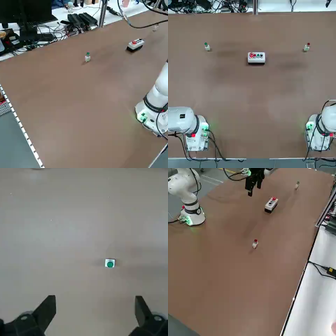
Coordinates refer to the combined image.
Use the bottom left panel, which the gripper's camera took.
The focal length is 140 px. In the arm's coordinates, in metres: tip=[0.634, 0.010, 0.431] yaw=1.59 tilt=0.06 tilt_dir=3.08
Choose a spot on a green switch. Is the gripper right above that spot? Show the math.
Green switch: at (110, 264)
Going straight down, the gripper lands at: (102, 259)
Error right in the picture ≈ 0.029 m
Error up in the picture ≈ -0.012 m
Picture right, in the arm's axes = (cos(yaw), sin(yaw)) = (cos(1.59), sin(1.59)) = (-0.019, 1.000)
Picture up, in the arm's axes = (-sin(yaw), cos(yaw)) = (-1.000, -0.019)
Move = error right · picture right + error up · picture up = 0.029 · (-0.019, 1.000) + (-0.012) · (-1.000, -0.019) = (0.011, 0.029) m
Target = tip + move = (0.634, 0.010) + (0.011, 0.029) = (0.645, 0.039) m
Length of the move = √(0.011² + 0.029²) = 0.031 m
Lined up (within 0.02 m)? 0.031 ≥ 0.02, so no
